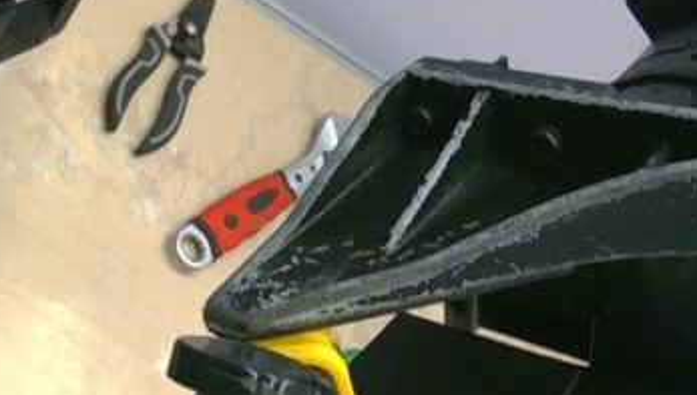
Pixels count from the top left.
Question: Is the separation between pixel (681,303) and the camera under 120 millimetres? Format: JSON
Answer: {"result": false}

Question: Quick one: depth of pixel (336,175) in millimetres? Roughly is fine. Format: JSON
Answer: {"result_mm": 194}

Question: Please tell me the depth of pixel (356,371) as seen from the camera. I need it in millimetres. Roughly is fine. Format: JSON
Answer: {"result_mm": 219}

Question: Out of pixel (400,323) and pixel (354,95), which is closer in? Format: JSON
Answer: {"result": "pixel (400,323)"}

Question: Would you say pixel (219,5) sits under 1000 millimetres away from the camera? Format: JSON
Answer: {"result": true}

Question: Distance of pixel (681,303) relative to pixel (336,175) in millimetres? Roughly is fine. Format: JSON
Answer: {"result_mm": 83}

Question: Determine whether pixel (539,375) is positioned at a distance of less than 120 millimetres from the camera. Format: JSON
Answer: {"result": false}

